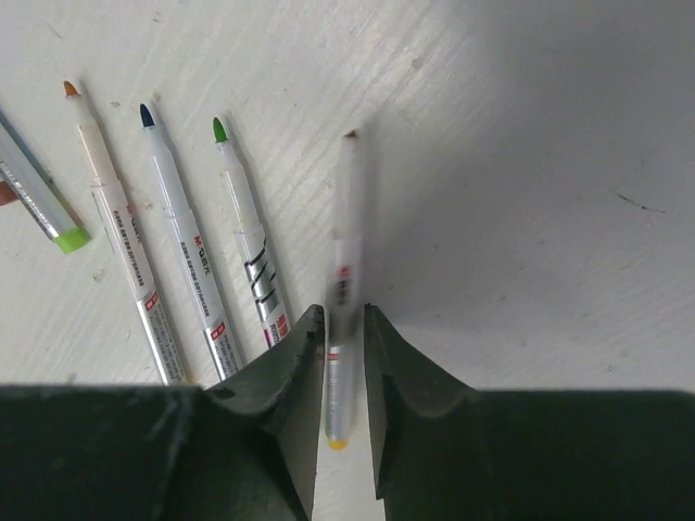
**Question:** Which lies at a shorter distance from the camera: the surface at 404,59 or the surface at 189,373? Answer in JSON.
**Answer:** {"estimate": "surface at 404,59"}

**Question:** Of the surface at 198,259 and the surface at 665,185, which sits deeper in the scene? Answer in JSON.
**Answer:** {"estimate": "surface at 198,259"}

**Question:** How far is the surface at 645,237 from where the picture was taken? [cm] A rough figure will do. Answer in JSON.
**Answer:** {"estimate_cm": 12}

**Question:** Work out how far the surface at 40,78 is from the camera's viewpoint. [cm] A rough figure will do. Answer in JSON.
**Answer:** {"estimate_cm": 14}

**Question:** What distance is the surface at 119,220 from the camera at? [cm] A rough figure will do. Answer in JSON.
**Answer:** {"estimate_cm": 15}

